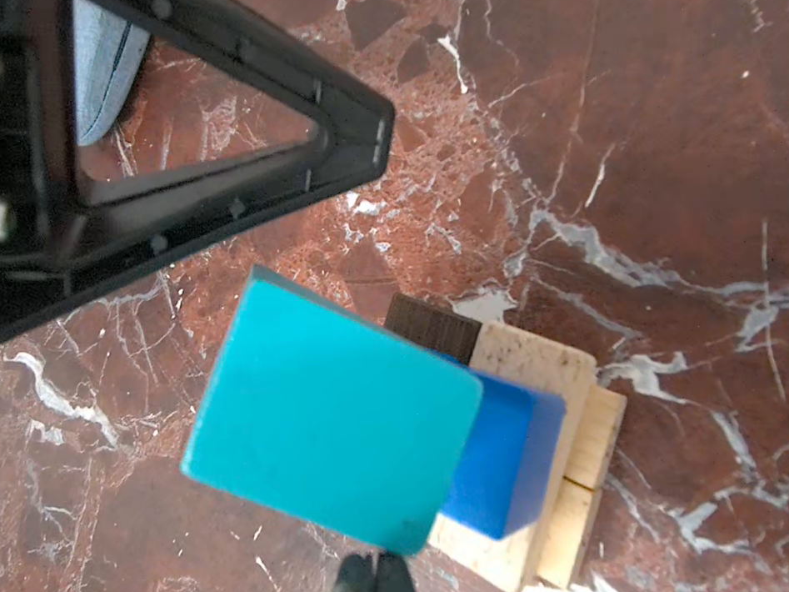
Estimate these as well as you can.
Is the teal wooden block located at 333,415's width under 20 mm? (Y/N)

N

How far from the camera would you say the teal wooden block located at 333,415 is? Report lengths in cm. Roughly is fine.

I'd say 9 cm.

